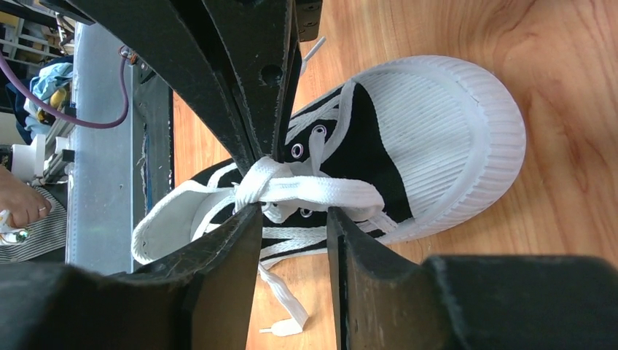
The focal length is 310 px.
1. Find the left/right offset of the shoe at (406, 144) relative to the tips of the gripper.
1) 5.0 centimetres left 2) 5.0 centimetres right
2)
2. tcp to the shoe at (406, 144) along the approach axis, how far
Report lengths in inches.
0.6 inches
